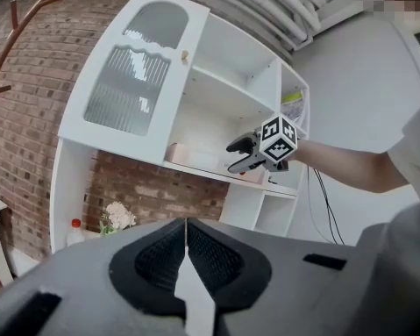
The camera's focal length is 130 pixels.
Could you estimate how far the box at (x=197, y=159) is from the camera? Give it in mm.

380 mm

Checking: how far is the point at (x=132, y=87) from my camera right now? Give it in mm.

269 mm

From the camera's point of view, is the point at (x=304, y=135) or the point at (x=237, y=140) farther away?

the point at (x=304, y=135)

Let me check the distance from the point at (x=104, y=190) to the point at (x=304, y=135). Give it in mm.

1068 mm

